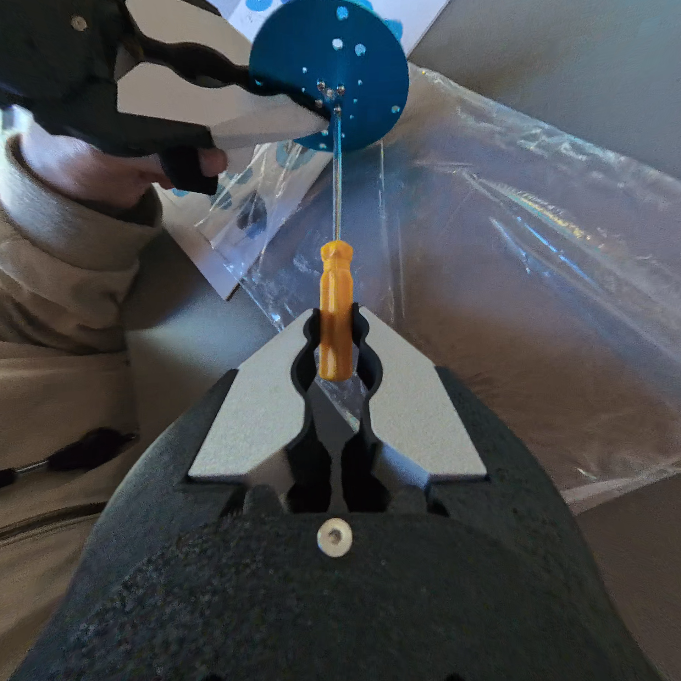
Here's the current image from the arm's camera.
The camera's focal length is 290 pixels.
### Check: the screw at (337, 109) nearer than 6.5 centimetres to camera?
No.

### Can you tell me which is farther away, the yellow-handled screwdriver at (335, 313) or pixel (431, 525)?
The yellow-handled screwdriver at (335, 313).

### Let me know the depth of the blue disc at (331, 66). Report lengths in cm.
Approximately 13.2 centimetres.

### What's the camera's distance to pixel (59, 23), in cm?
Approximately 12.5 centimetres.

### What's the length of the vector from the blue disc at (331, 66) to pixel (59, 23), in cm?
Approximately 12.0 centimetres.

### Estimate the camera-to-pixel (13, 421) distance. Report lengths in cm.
Approximately 19.2 centimetres.

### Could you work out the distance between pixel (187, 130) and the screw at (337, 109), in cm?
Approximately 7.7 centimetres.

